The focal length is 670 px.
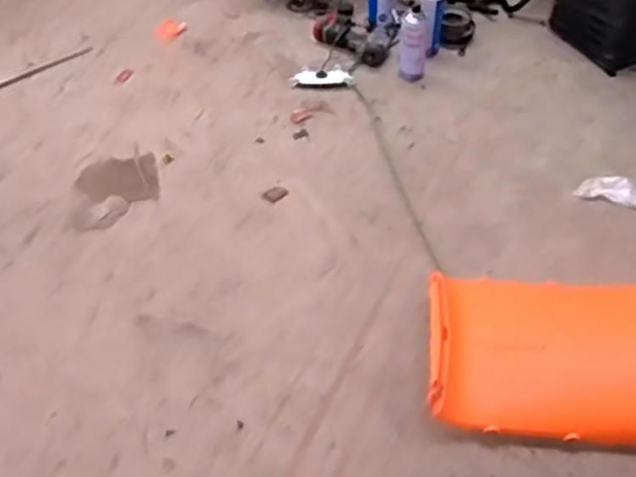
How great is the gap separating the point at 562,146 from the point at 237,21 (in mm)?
974

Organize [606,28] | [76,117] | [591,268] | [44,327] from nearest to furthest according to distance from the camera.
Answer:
1. [44,327]
2. [591,268]
3. [76,117]
4. [606,28]

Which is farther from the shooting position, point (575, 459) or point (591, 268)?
point (591, 268)

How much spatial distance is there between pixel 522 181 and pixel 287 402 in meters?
0.743

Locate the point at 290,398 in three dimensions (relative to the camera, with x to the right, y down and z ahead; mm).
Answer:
(-41, 254, 1059)

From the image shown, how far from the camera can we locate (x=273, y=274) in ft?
4.217

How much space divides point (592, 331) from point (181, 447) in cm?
67.3

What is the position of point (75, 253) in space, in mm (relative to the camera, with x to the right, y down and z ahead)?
(-442, 30, 1299)

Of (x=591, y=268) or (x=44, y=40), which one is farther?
(x=44, y=40)

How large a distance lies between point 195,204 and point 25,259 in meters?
0.324

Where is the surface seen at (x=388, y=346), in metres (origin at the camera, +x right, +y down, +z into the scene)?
(0.122, 0.187, 1.144)

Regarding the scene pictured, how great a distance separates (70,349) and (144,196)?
1.277 ft

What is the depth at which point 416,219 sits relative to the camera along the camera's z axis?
1.342 meters

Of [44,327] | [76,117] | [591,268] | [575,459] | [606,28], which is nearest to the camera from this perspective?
[575,459]

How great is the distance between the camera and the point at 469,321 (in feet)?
3.513

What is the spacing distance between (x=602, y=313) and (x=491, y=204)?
395 mm

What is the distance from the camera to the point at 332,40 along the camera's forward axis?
1.805 m

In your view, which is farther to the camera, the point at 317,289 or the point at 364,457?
the point at 317,289

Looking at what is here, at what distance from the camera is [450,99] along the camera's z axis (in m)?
1.676

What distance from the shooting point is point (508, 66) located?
179.3 cm

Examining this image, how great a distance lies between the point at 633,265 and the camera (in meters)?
1.360

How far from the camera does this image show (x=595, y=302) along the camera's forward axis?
1.062 meters

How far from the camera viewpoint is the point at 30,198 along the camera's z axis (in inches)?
55.43
